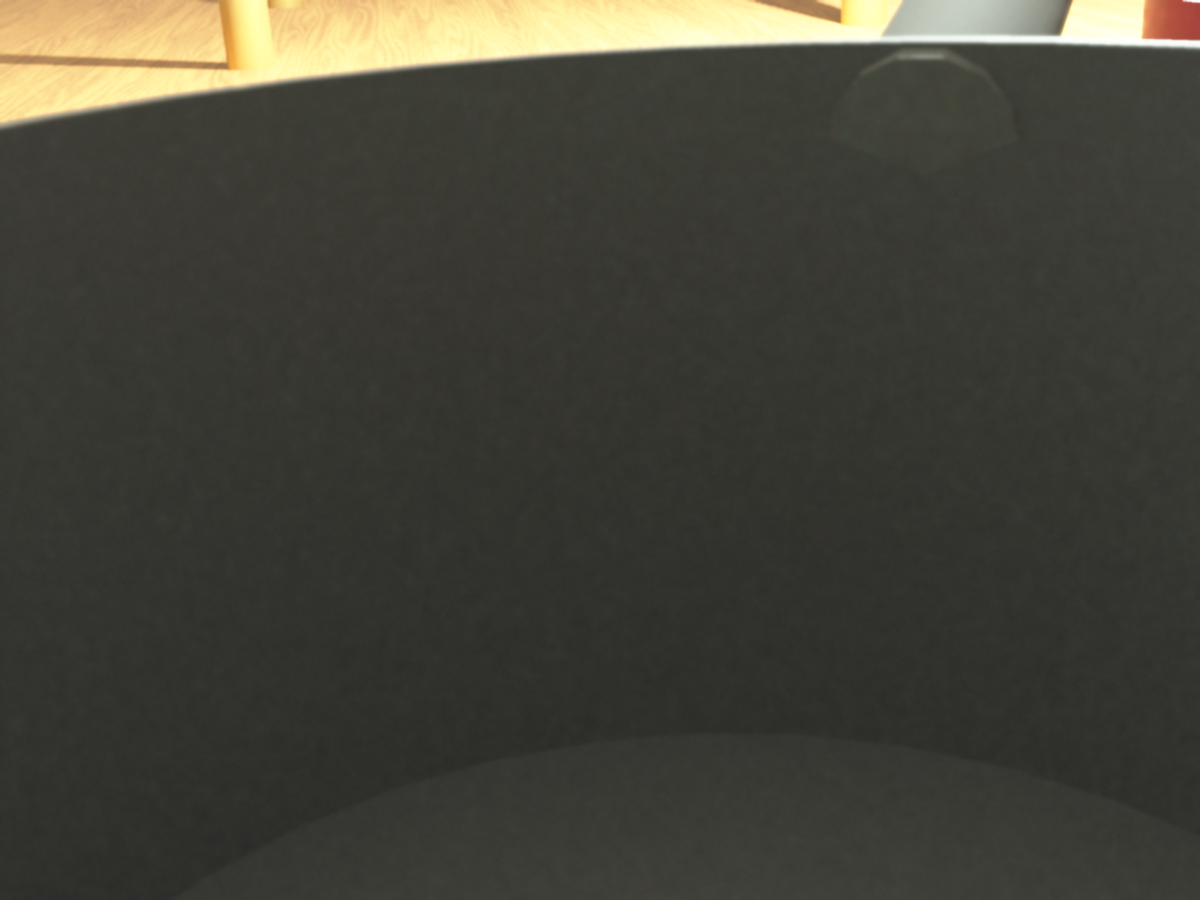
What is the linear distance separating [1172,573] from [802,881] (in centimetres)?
5.5

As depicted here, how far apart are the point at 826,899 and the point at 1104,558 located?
51 millimetres

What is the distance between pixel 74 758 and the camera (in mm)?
166

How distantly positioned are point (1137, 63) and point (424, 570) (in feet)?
0.333

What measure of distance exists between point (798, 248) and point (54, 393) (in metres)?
0.086

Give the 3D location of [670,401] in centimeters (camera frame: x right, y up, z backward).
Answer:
(0.9, 0.6, -19.2)

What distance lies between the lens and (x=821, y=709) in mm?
204

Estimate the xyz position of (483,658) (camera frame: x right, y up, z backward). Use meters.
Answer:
(-0.015, -0.027, -0.199)

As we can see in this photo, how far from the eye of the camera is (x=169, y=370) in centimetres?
16.7

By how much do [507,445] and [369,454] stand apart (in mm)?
17

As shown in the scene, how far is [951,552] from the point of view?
0.190 metres

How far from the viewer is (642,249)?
18.5 cm

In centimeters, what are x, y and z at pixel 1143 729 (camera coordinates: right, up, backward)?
(6.5, -3.4, -18.3)

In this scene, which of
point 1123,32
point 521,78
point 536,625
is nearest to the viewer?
point 521,78

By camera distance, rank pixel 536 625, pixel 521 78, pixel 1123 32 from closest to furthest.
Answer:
pixel 521 78
pixel 536 625
pixel 1123 32

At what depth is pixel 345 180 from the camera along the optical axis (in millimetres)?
173

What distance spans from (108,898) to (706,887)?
0.068 metres

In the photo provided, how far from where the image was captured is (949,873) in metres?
0.178

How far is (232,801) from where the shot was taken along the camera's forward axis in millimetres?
185

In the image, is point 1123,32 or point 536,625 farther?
point 1123,32

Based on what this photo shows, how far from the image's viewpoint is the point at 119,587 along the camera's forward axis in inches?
6.60
